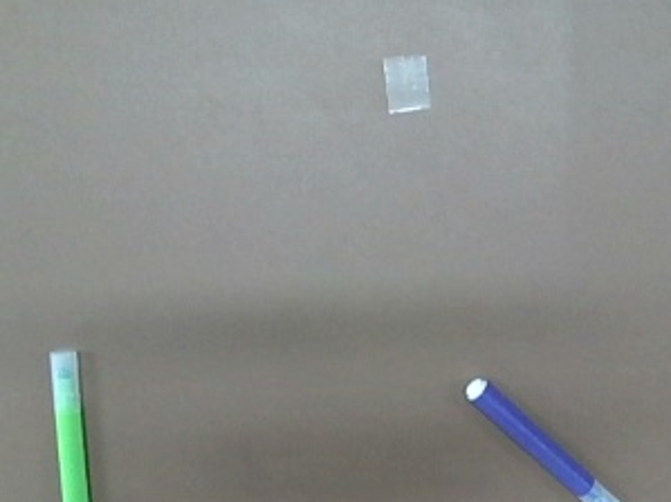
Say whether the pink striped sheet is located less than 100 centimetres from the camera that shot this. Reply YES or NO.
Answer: Not in the image
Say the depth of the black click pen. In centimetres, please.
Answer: Not in the image
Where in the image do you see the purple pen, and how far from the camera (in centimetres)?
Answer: (546, 456), 50.7 centimetres
